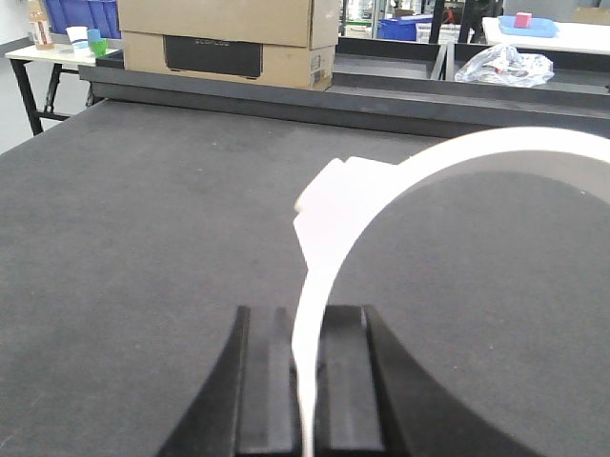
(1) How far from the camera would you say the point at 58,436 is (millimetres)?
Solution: Approx. 429 millimeters.
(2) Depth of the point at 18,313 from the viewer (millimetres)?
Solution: Approx. 562 millimeters.
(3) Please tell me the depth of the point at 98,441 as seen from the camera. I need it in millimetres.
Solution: Approx. 426 millimeters.
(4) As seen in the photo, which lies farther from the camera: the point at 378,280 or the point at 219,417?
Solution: The point at 378,280.
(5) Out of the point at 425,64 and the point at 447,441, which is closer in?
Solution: The point at 447,441.
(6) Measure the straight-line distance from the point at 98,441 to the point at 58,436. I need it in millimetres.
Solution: Approx. 38 millimeters.
